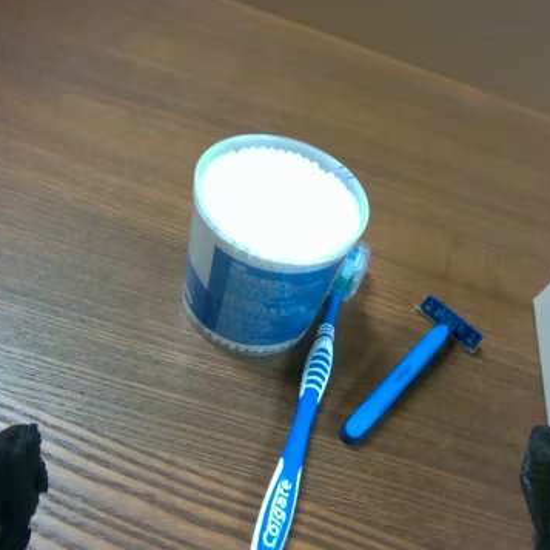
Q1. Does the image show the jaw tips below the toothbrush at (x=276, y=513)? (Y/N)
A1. N

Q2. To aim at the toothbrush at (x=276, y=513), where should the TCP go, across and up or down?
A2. Left: 0.1 inches, then down: 4.4 inches

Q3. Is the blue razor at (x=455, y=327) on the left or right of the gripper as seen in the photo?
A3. Right

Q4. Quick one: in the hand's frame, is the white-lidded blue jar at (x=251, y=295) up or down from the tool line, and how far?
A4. Down: 1.4 inches

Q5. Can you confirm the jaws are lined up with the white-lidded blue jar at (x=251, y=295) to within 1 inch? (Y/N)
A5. N

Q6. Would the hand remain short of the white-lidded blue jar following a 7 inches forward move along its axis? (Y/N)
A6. N

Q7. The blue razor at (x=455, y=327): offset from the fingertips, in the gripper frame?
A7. Right: 4.0 inches, then down: 3.5 inches, then forward: 7.2 inches

